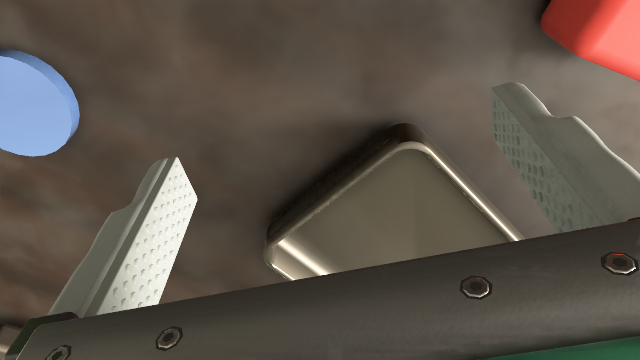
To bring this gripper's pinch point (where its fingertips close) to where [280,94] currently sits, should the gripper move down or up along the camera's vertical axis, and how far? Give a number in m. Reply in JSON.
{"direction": "up", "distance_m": 0.026}

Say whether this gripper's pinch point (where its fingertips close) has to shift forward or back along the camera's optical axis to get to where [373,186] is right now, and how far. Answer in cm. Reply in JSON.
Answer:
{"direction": "forward", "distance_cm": 6.5}

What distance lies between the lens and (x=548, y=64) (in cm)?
19.7

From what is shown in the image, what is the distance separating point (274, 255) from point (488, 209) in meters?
0.107

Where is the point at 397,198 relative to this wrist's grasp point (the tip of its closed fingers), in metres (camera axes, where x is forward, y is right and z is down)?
(0.069, 0.035, 0.021)

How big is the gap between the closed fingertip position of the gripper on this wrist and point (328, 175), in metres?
0.062

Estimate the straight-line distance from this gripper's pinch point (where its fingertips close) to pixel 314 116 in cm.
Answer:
5.0

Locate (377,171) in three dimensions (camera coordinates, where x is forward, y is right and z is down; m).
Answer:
(0.224, 0.028, -0.004)

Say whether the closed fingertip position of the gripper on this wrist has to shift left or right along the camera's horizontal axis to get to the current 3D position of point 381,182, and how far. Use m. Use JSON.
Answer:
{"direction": "right", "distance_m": 0.026}

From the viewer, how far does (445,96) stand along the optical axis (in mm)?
205

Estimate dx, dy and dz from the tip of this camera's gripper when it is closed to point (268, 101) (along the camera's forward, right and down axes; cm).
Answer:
(4.3, -2.8, -2.4)

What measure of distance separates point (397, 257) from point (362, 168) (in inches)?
3.03

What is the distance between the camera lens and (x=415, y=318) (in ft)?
0.223

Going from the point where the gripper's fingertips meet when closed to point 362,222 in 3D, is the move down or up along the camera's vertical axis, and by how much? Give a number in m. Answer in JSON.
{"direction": "down", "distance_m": 0.034}

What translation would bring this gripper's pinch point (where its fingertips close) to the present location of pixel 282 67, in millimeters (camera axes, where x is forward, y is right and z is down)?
(34, -21, -37)

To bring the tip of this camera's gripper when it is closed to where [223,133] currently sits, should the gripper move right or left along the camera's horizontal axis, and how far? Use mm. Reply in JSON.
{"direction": "left", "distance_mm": 50}

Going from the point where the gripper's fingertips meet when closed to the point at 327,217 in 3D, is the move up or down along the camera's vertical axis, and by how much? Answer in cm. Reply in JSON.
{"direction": "down", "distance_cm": 3.2}

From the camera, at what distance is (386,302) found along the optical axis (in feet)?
0.235

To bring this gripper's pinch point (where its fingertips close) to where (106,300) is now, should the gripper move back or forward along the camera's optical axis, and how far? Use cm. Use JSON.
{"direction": "back", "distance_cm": 5.4}

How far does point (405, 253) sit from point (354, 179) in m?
0.074
